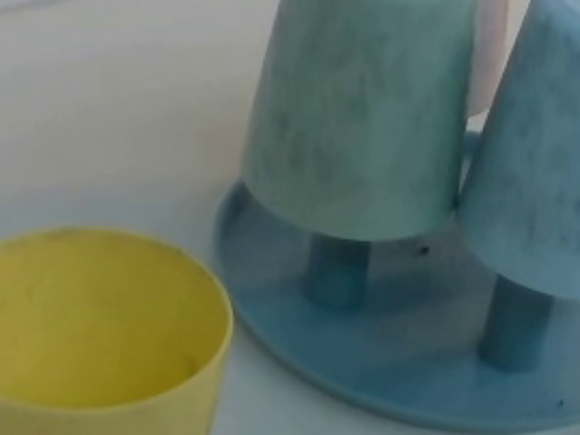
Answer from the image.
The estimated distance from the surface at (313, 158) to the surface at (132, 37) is 252 millimeters.
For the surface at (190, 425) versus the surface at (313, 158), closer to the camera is the surface at (190, 425).
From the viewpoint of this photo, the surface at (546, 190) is 398 millimeters away.
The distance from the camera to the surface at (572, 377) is 461 millimeters.
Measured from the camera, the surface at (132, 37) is 649 millimeters away.
